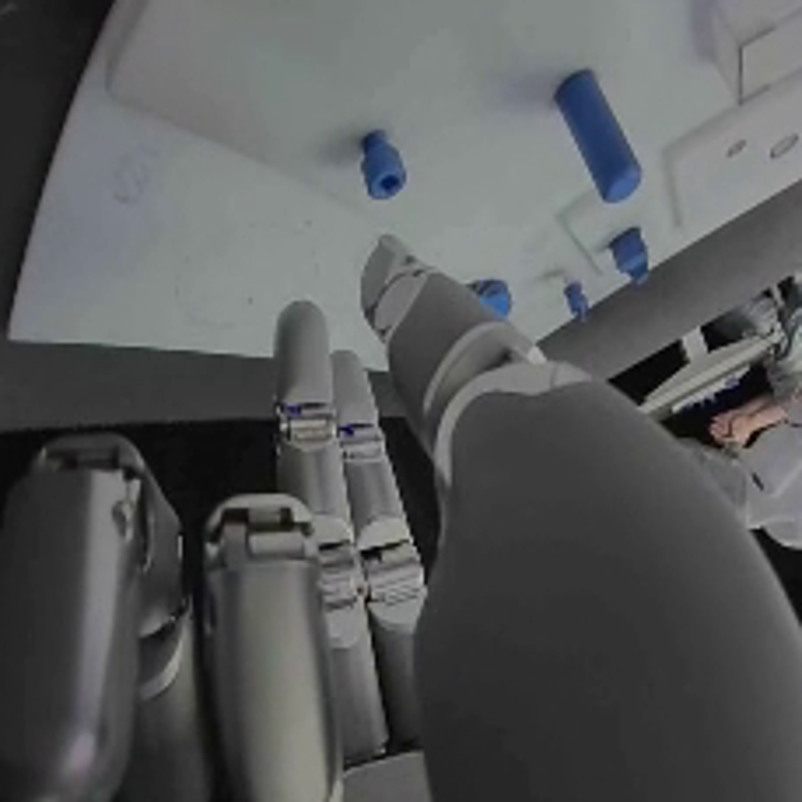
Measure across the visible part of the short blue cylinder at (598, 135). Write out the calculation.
Real span: about 4.0 cm
Opposite edges: (571, 79), (627, 196)
Span in pixels = sqrt((627 - 571)^2 + (196 - 79)^2) = 130 px
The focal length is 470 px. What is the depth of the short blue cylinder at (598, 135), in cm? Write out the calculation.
Depth = focal length * real span / span in pixels = 470 * 4.0 / 130 = 14.5 cm
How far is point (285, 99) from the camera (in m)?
0.116
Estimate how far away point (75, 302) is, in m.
0.147
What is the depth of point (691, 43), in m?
0.153
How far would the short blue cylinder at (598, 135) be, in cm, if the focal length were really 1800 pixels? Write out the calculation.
Depth = focal length * real span / span in pixels = 1800 * 4.0 / 130 = 55.4 cm
